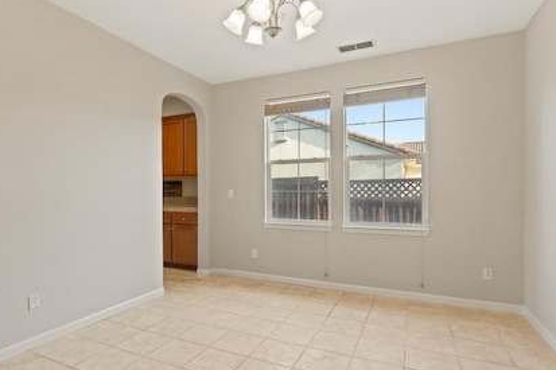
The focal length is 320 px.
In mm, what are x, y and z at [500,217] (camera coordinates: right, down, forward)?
(2194, 336, 3455)

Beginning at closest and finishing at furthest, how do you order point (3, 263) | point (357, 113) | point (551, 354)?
point (3, 263)
point (551, 354)
point (357, 113)

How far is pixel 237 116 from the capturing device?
4568mm

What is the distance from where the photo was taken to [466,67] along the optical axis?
3590 mm

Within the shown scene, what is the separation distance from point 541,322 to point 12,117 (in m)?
4.54

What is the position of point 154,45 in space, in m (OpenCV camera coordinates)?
(-1.33, -1.48, 3.39)

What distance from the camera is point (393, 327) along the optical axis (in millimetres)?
2951

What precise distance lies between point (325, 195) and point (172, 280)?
7.68 feet

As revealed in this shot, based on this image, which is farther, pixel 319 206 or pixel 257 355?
pixel 319 206

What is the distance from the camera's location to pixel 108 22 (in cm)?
290

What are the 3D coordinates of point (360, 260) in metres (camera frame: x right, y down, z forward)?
(0.95, 0.91, 3.93)

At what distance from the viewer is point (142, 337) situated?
258 cm

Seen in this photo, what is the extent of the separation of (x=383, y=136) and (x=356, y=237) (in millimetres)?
1220

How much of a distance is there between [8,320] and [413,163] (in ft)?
13.2

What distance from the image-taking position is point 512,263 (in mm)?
3413

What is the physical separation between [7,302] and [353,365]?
2534 millimetres

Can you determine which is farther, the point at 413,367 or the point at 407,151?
the point at 407,151

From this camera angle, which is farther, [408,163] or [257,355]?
[408,163]

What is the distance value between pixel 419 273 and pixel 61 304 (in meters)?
3.57

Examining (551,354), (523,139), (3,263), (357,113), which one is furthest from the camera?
(357,113)

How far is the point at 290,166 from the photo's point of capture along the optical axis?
4.36m

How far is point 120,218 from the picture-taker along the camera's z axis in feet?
10.3

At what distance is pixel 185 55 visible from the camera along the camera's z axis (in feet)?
12.1
